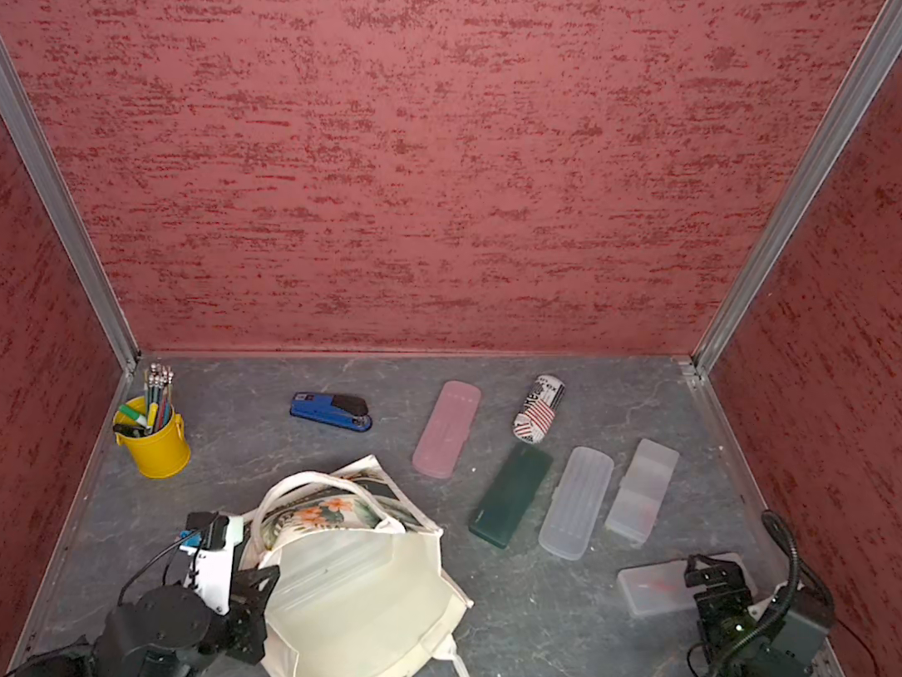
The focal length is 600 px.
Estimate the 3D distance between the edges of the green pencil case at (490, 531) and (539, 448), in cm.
18.4
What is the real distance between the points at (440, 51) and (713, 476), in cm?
82.3
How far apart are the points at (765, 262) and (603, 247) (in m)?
0.289
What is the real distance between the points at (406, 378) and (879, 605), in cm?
81.2
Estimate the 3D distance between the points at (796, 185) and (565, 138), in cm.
38.4
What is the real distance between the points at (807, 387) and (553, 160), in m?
0.550
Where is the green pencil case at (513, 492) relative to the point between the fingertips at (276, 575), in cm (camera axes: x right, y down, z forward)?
33.7, -4.3, 36.6
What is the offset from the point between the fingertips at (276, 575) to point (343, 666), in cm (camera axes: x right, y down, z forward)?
6.6, 14.6, 10.6
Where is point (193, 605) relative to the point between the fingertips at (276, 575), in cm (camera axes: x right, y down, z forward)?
-3.0, -2.7, -18.9
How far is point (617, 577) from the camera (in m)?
0.924
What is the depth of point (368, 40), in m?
0.799
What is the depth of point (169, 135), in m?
0.910
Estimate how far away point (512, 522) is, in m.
0.994
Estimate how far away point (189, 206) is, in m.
1.002
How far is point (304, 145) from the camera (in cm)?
91.5
